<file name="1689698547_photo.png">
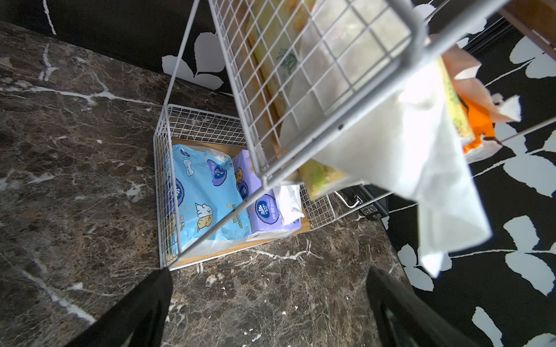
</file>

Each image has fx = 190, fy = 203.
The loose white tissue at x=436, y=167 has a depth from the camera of 6.0 cm.
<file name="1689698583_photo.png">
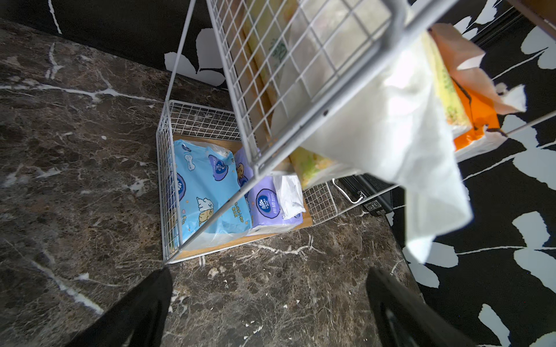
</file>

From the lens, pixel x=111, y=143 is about 28.6 cm away.
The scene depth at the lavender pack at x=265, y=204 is 30.2 cm.
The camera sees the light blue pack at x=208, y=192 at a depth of 27.0 cm.
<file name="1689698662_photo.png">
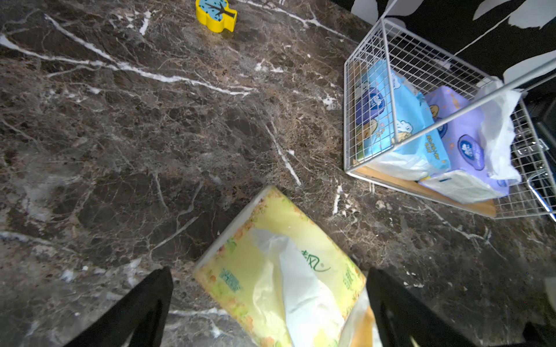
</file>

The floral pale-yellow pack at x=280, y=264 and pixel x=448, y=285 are 27.5 cm apart.
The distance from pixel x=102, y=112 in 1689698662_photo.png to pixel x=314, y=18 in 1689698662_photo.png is 36.3 cm.
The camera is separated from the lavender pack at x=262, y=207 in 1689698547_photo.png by 29.8 cm.
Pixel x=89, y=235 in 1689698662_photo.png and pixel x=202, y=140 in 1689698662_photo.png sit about 12.4 cm from each other.
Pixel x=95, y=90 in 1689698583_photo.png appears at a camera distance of 30.6 cm.
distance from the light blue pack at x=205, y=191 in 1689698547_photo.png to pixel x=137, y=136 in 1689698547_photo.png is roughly 15.3 cm
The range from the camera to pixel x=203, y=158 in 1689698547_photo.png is 29.5 cm.
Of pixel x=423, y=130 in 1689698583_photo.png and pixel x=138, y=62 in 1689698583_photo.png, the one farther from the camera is pixel x=138, y=62 in 1689698583_photo.png.
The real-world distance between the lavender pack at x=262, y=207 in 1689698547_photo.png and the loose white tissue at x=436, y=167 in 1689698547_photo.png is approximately 25.3 cm.
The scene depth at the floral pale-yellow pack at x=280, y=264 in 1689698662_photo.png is 14.5 cm.
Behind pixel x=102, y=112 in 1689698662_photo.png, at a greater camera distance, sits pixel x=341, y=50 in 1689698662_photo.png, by 15.9 cm.
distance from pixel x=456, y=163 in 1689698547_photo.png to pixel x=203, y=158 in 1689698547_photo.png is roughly 28.6 cm
